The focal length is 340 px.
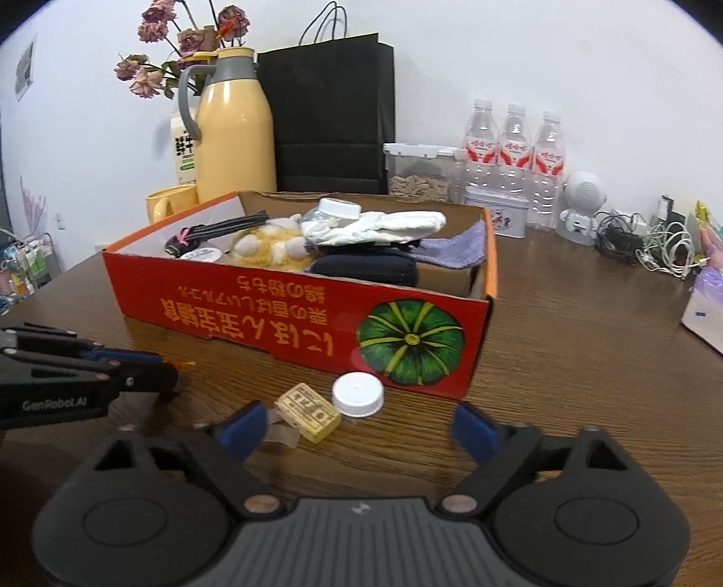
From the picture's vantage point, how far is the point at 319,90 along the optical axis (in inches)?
18.67

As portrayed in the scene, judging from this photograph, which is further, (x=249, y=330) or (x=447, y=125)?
(x=447, y=125)

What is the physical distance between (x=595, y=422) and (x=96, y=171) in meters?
1.474

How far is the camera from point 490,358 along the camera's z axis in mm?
234

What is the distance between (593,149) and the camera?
1.499ft

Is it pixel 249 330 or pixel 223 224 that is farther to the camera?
pixel 223 224

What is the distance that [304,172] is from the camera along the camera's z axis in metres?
0.563

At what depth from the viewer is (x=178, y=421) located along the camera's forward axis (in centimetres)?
17.7

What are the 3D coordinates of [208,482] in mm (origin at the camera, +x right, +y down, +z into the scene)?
(-34, 34, 63)

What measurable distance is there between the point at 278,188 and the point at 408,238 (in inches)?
18.60

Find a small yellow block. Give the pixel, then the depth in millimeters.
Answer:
(310, 412), 173 millimeters

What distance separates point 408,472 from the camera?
0.156m

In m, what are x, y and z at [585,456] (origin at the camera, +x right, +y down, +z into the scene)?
(0.055, 0.032, 0.066)

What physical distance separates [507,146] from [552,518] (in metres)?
0.599

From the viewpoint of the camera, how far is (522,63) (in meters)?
0.419

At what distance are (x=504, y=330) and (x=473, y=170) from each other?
387mm

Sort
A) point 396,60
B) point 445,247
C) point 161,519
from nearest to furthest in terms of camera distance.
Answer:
point 161,519 → point 445,247 → point 396,60

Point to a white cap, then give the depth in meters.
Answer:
[358,394], 0.188 meters

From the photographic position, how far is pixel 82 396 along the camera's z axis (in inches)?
4.17
